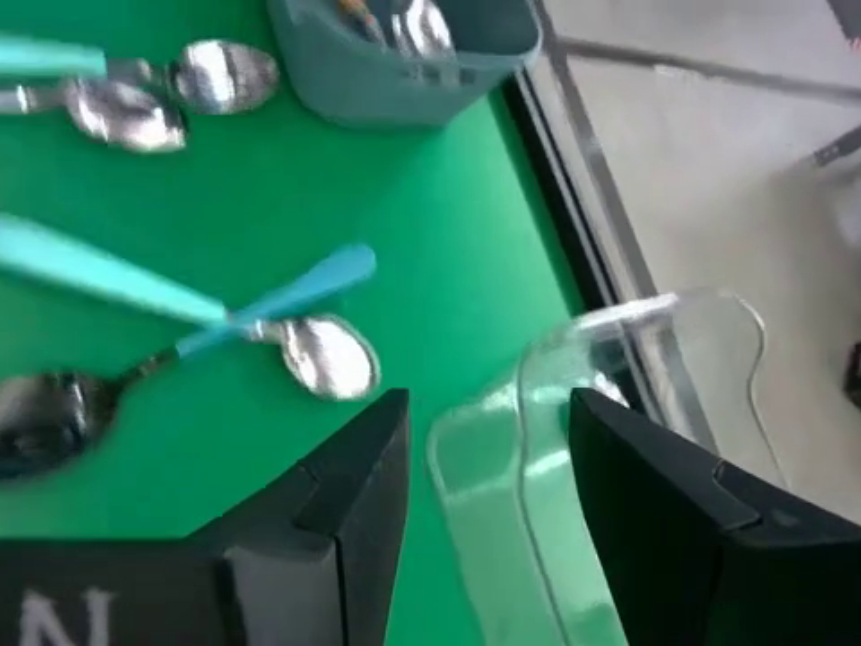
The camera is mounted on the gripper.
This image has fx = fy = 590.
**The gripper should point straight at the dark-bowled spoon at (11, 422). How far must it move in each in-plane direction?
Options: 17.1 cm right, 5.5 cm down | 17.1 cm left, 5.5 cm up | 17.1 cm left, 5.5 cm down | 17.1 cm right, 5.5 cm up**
17.1 cm left, 5.5 cm down

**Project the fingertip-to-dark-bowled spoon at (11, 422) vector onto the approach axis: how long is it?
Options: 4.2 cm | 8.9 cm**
8.9 cm

